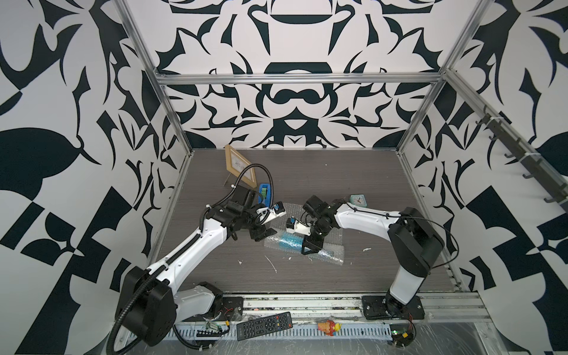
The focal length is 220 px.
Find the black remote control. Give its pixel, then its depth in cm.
(272, 323), 71.7 cm
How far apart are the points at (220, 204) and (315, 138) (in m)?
0.734
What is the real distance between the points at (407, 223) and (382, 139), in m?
0.799
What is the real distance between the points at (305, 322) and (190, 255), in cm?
48.5
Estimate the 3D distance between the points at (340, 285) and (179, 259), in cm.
59.3
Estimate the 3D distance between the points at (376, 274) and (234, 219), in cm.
58.8
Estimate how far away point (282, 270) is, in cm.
83.8
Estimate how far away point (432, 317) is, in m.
0.738
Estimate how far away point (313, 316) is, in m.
0.751
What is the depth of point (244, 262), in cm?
85.6
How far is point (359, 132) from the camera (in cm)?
119.9
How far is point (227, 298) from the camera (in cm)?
76.9
